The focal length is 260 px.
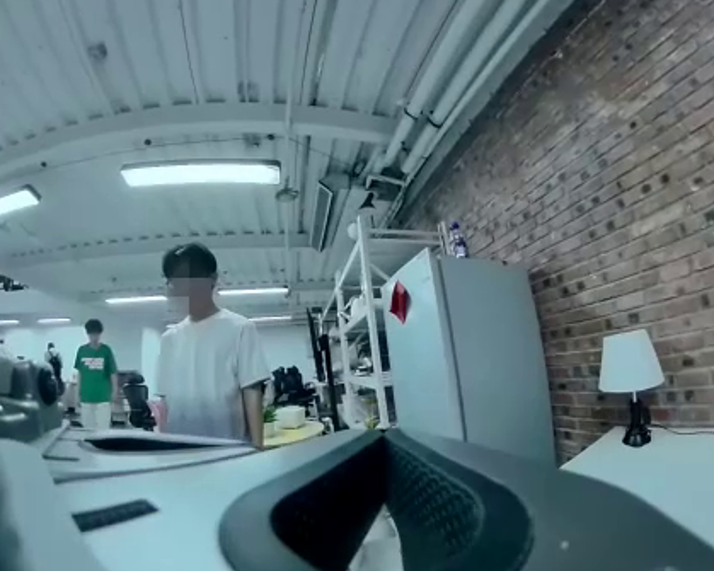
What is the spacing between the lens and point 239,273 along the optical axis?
430.9cm

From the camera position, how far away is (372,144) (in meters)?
2.09

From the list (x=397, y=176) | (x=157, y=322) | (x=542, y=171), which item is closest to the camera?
(x=542, y=171)

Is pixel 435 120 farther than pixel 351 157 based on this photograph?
No

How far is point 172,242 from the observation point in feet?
10.01

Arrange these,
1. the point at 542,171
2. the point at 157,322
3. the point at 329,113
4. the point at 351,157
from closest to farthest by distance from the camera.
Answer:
the point at 542,171 < the point at 329,113 < the point at 351,157 < the point at 157,322

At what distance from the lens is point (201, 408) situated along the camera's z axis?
0.85 m

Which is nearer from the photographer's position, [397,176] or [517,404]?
[517,404]

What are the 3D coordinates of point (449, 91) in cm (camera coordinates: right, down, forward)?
(48.6, -110.5, 121.7)

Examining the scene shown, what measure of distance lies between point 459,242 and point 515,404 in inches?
28.00

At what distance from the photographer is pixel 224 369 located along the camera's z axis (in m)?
0.92

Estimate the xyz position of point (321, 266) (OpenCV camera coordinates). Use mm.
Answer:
(-584, -307, 4203)

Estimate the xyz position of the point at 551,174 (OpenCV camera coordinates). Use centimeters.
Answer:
(86.1, -52.2, 93.7)

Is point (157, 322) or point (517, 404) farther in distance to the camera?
point (157, 322)

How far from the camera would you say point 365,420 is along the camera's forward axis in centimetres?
200.7

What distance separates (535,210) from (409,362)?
0.93 metres

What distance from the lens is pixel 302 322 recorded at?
4.78 metres

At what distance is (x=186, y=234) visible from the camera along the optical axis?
10.149 ft

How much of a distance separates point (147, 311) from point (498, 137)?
520.6 cm

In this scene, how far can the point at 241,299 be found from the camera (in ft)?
13.98

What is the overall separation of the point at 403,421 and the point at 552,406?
71.5 cm

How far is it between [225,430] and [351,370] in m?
1.48

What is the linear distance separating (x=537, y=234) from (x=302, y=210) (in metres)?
2.53
